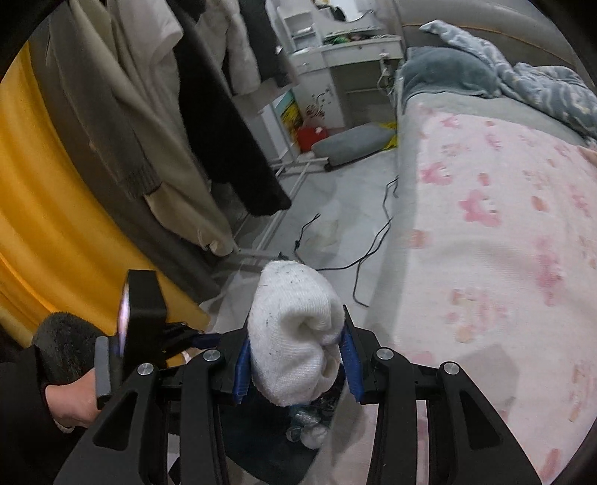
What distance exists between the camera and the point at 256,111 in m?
0.914

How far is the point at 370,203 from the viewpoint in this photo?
2.991 ft

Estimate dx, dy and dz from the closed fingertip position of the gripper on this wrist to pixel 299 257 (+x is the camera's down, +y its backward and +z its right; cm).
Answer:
(-1.2, -70.9, 0.4)

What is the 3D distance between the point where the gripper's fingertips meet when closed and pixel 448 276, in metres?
0.129

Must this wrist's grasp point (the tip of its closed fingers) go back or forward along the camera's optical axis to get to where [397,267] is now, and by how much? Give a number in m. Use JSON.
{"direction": "forward", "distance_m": 0.084}

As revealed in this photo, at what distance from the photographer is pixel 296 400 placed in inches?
3.17

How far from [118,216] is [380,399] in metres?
0.674

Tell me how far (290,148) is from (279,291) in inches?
52.09

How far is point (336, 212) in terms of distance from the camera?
37.09 inches

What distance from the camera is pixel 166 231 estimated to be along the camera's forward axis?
59.2 cm

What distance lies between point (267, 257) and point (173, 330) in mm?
603

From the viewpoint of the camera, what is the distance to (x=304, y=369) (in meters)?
0.079

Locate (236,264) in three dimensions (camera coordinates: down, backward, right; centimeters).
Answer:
(5.4, -92.4, -25.8)

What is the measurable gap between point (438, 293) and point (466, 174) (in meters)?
0.189

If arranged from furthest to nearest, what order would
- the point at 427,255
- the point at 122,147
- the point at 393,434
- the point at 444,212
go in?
the point at 122,147 > the point at 444,212 > the point at 427,255 > the point at 393,434

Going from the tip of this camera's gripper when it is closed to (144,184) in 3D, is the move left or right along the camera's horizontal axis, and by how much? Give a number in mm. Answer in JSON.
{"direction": "left", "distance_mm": 252}

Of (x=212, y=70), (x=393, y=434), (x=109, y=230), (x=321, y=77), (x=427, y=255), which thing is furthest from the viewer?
(x=321, y=77)

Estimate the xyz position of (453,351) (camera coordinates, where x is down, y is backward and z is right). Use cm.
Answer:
(6.9, -12.0, 10.7)

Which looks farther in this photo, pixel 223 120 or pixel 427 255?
pixel 223 120

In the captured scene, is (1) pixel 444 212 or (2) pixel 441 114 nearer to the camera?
(1) pixel 444 212

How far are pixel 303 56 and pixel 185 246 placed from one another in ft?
4.281

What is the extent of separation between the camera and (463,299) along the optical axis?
0.465 feet

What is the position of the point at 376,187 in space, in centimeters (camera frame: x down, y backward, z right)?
(-28.6, -96.7, 35.3)

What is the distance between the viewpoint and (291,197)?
1.112 metres

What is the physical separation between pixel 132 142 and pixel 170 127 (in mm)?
123

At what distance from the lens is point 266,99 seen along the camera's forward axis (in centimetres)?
85.3

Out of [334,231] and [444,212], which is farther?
[334,231]
